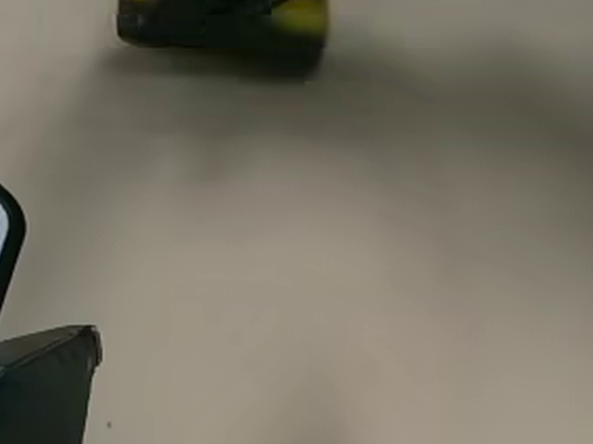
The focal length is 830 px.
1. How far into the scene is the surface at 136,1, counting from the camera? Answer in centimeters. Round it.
27 centimeters.
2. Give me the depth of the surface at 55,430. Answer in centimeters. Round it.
8 centimeters.
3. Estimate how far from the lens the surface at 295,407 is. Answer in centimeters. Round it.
22 centimeters.
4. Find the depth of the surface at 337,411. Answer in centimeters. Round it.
22 centimeters.
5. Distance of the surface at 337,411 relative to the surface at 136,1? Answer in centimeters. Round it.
15 centimeters.
